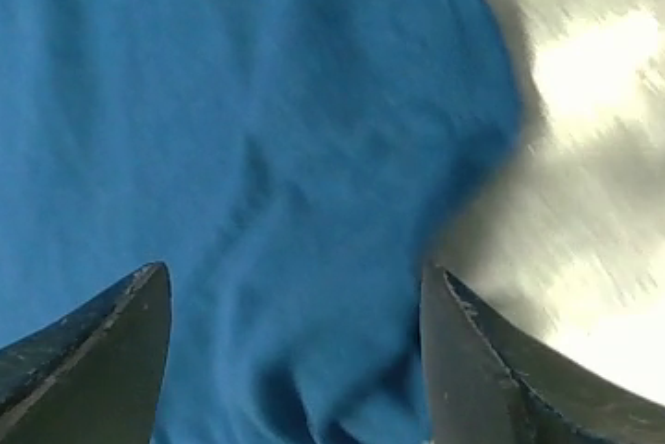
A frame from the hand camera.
The left/right gap between the gripper fingers and the blue cloth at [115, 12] measures 8 centimetres left.
The gripper's remaining advance to be level with the blue cloth is 16 centimetres.
